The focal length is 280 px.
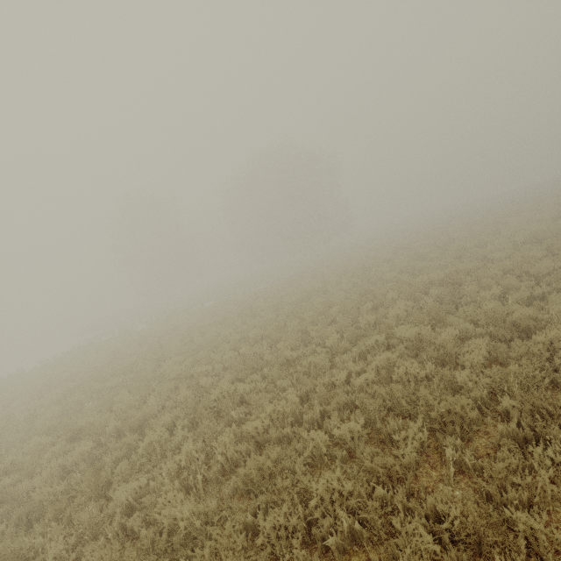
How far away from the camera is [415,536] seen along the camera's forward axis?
3.16 meters

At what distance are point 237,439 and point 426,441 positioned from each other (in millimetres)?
3579

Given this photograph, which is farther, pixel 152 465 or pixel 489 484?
pixel 152 465

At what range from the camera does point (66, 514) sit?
491 centimetres

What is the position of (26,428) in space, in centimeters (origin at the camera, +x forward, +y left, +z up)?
(1000, 905, -527)

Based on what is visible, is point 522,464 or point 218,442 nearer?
point 522,464

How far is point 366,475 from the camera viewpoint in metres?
4.14

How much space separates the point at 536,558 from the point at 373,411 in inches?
99.5

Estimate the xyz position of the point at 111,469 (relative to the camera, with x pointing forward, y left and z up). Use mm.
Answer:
(6156, 3703, -4146)

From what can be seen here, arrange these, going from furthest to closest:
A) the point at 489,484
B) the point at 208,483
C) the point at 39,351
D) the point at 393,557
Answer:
1. the point at 39,351
2. the point at 208,483
3. the point at 489,484
4. the point at 393,557

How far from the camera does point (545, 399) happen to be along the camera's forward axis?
4.36 metres

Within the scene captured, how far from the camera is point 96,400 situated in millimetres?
10555

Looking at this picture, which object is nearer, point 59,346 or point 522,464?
point 522,464

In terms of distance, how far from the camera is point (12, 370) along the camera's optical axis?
29312 mm

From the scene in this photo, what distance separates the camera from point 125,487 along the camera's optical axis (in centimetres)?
523

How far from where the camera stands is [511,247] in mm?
12867

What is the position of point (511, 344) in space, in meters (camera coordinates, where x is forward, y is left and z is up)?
(5.95, -4.90, -1.35)

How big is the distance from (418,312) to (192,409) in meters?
7.43

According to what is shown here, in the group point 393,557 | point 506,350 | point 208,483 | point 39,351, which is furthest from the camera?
point 39,351

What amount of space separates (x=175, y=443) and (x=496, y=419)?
20.3 feet
